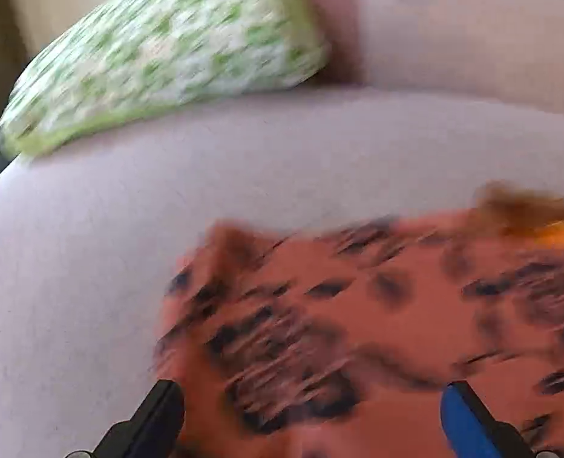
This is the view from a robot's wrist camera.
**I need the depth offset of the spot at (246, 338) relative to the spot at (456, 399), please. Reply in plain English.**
By about 0.097 metres.

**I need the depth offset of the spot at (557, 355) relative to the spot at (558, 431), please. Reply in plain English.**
By about 0.033 metres.

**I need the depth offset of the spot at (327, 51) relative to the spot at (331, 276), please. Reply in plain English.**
By about 0.275 metres.

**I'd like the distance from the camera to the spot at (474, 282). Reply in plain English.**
Roughly 0.200 metres from the viewpoint.

